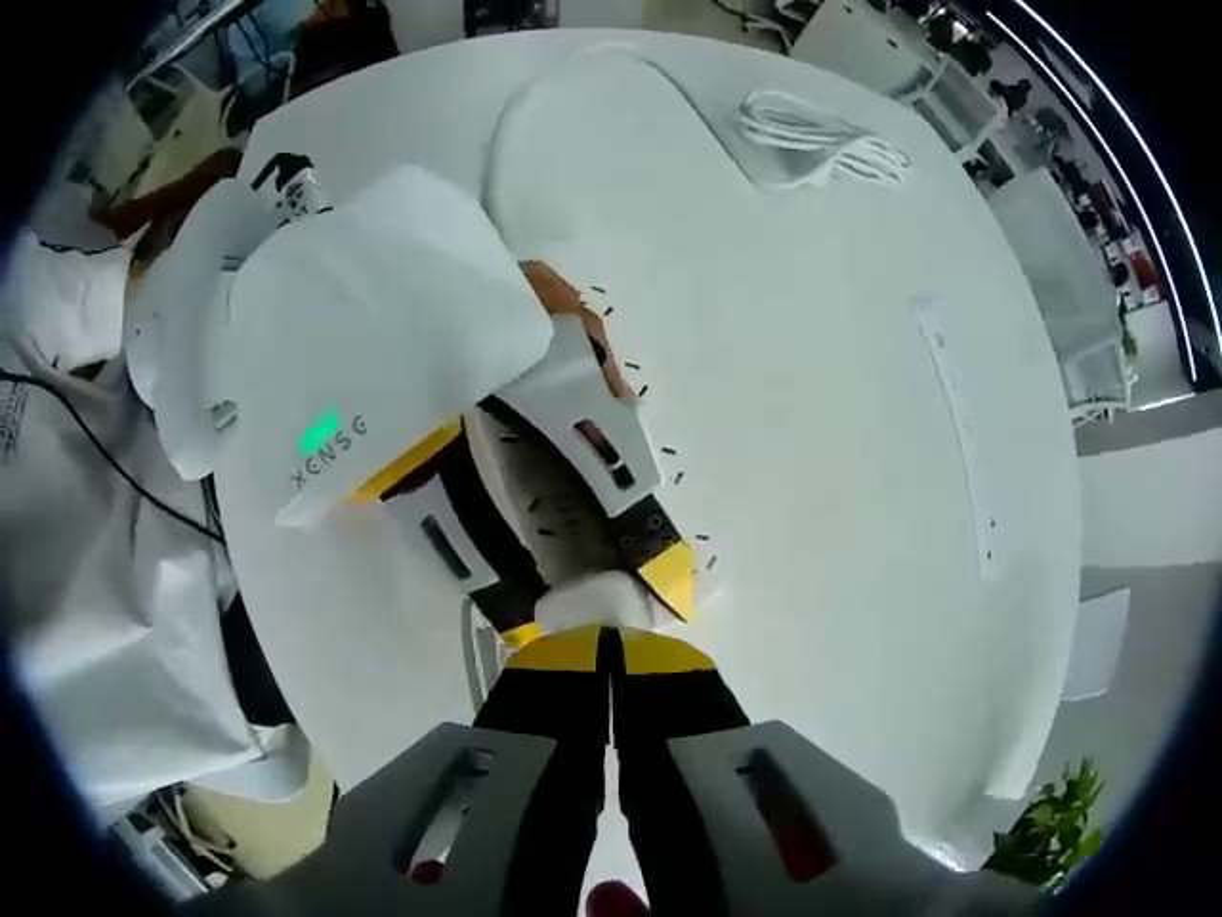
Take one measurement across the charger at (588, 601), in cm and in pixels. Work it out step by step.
Physical size ≈ 4.4 cm
Endpoints: (536, 604), (653, 599)
Size in the image = √((653 − 536)² + (604 − 599)²) = 117 px
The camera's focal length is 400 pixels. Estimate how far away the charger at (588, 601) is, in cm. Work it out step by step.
Distance = focal length × physical size ÷ size in the image = 400 × 4.4 ÷ 117 = 15.0 cm
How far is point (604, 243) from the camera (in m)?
0.228
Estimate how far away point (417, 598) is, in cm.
18.5
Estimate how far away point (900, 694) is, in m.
0.234
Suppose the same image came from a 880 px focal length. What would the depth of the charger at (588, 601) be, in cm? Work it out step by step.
Distance = focal length × physical size ÷ size in the image = 880 × 4.4 ÷ 117 = 33.1 cm
